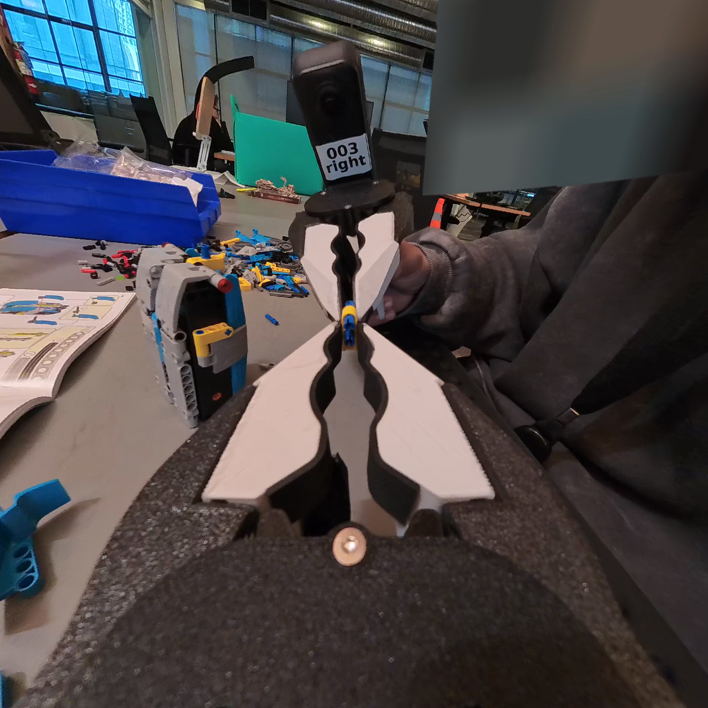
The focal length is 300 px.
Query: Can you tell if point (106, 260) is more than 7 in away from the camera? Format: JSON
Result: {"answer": true}
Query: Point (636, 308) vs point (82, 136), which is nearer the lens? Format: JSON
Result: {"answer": "point (636, 308)"}
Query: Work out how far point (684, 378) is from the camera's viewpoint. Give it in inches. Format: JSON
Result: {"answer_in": 8}
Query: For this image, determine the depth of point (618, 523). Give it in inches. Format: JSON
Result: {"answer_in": 9}
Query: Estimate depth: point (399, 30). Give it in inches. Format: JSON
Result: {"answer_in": 182}
